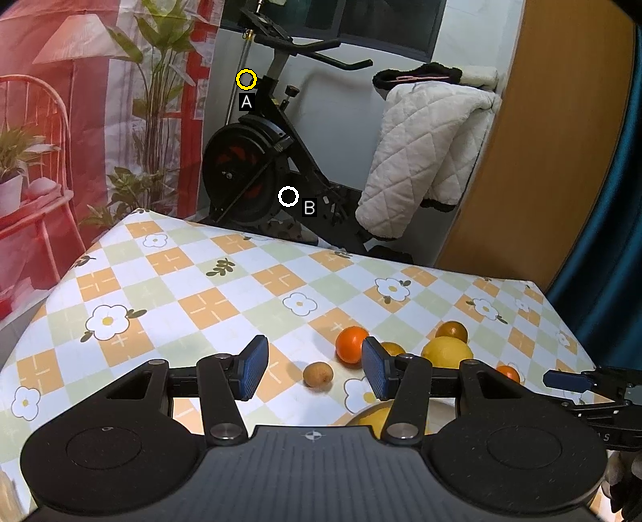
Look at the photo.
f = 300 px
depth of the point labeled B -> 1232 mm
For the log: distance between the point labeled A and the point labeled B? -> 713 mm
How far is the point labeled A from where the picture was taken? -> 1282 mm
